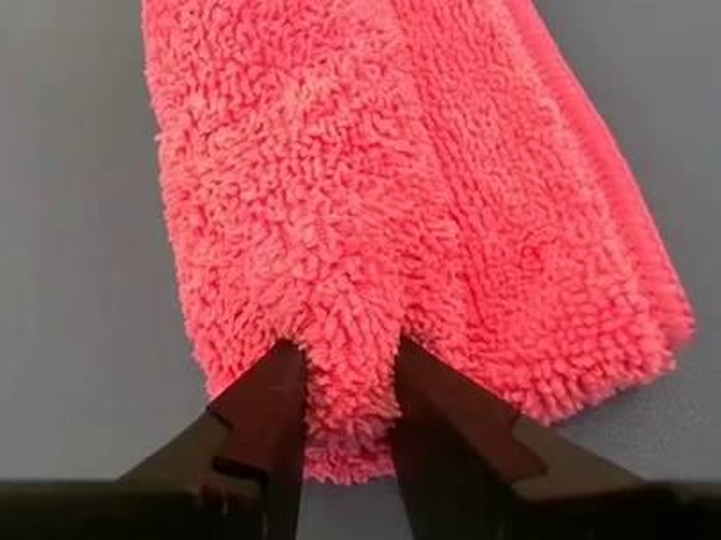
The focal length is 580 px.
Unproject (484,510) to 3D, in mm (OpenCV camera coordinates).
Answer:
(14, 27, 68)

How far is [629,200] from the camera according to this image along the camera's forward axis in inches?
5.65

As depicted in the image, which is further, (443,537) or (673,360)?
(673,360)

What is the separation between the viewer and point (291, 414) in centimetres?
7.8

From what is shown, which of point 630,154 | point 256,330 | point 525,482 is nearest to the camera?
point 525,482

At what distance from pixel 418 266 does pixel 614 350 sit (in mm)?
43

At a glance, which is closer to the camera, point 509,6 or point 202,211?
point 202,211

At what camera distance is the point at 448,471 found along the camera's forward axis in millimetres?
77

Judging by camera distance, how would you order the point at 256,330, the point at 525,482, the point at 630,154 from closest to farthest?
the point at 525,482 → the point at 256,330 → the point at 630,154

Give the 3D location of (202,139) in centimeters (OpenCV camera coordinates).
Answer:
(-3.4, -2.8, 12.1)

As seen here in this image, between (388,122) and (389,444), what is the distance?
2.59 inches

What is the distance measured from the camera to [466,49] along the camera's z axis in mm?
155

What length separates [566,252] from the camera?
0.440 feet

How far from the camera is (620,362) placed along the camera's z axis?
125 mm

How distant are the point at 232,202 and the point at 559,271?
7.3cm

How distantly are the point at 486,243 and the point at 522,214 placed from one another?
0.012 metres

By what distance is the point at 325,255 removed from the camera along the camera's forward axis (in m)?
0.107

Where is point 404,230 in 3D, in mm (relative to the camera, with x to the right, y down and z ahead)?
(8, -8, 119)

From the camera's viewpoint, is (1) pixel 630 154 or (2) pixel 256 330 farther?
(1) pixel 630 154

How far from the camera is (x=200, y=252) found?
115 millimetres

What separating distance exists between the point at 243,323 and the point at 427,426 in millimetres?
42

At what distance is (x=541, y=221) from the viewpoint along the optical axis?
0.138 meters

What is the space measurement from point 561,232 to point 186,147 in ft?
0.281
